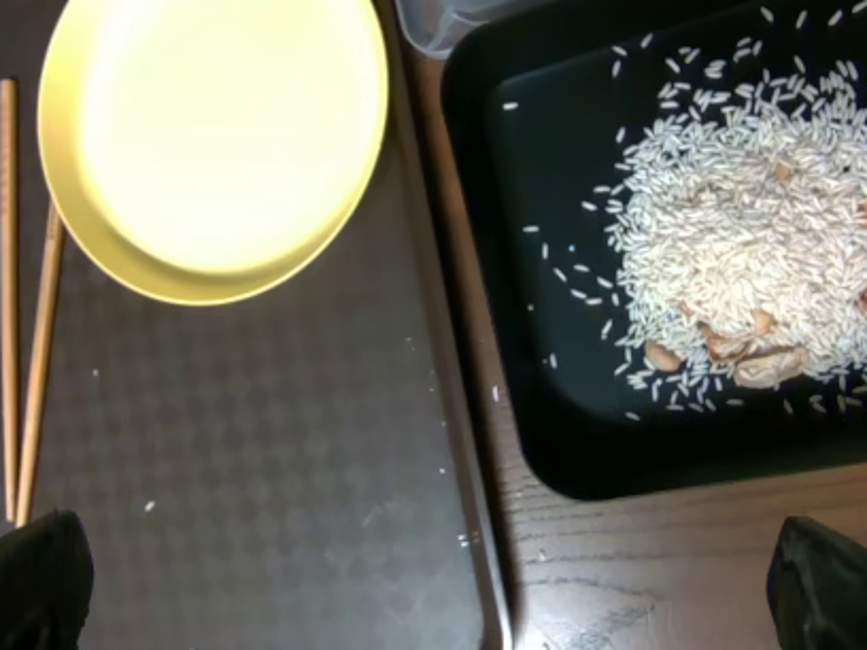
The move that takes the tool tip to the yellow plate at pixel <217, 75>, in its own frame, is 4.0 inches to the left, 1.7 inches up and 11.2 inches forward.
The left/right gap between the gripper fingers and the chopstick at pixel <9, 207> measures 8.9 inches to the left.
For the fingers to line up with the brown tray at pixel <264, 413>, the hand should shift 3.1 inches to the left.
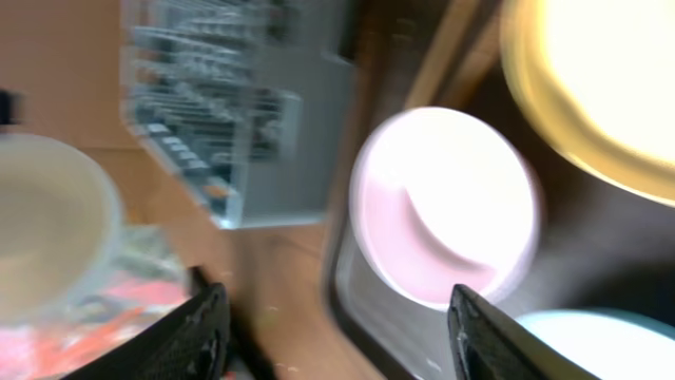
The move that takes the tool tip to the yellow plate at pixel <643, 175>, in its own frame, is 5.7 inches to the right, 0.4 inches up and 3.0 inches forward.
